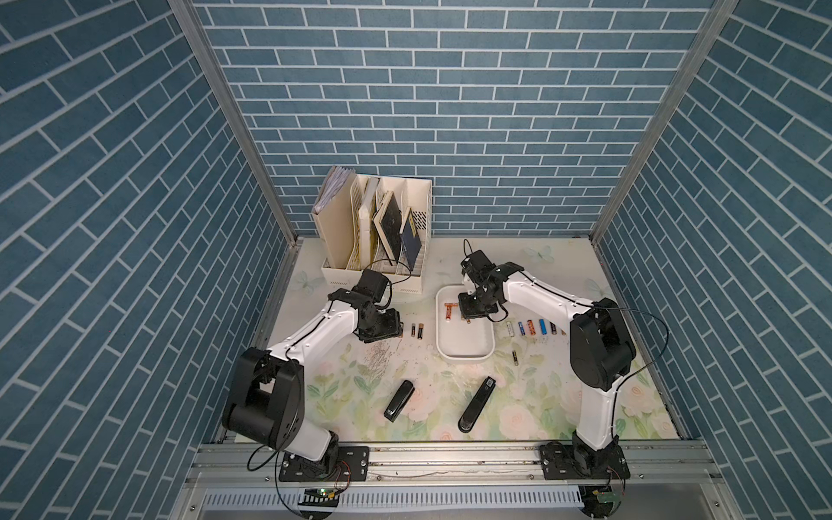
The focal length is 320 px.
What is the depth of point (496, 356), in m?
0.928
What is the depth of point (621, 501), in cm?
69.6
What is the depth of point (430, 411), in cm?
83.3
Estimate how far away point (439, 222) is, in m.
1.239
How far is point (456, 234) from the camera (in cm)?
127.5
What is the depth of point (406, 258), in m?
1.060
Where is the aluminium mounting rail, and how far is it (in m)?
(409, 466), 0.762 m
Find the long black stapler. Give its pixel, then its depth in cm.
(471, 412), 78.8 cm
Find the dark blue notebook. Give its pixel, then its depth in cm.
(411, 246), 104.4 cm
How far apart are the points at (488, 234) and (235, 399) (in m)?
1.015
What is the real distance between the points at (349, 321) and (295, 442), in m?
0.213
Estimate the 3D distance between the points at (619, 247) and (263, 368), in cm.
115.0
